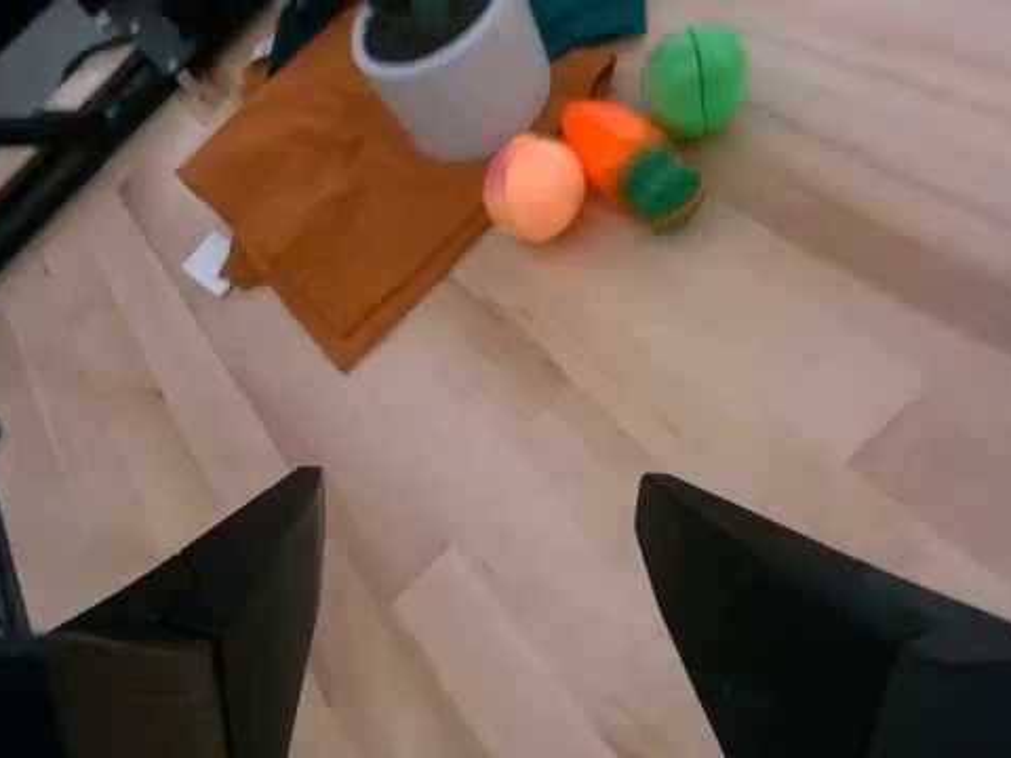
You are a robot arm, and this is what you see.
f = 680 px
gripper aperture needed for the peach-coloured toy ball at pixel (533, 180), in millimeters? roughly 48 millimeters
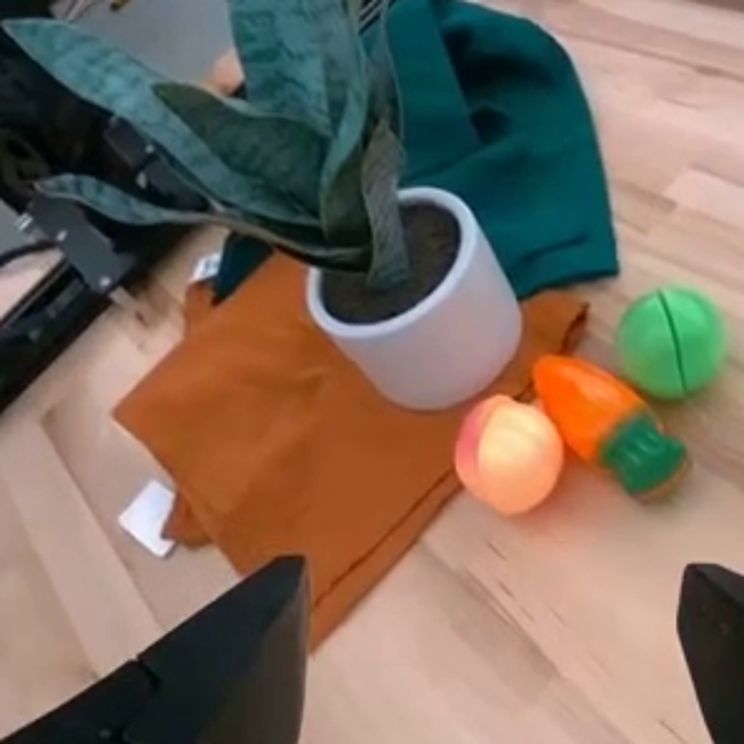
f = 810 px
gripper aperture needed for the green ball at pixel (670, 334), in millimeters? roughly 47 millimeters
